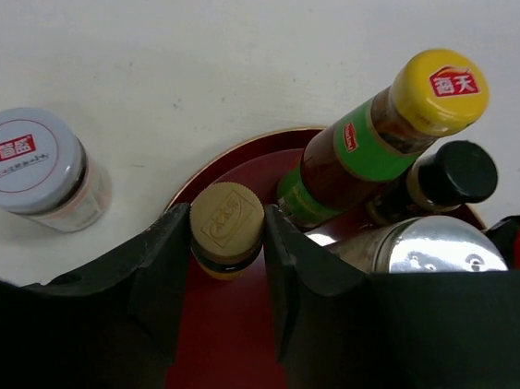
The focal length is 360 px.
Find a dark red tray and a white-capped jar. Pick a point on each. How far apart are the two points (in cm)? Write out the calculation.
Dark red tray: pixel (224, 351), depth ≈ 26.8 cm
White-capped jar: pixel (28, 167), depth ≈ 20.1 cm
Difference across the image ≈ 17.5 cm
Depth difference = 26.8 - 20.1 = 6.7 cm
Total distance = √(difference across the image² + depth difference²) = √(17.5² + 6.7²) = 18.7 cm
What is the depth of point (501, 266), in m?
0.156
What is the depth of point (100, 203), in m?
0.273
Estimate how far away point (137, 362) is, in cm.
7.6
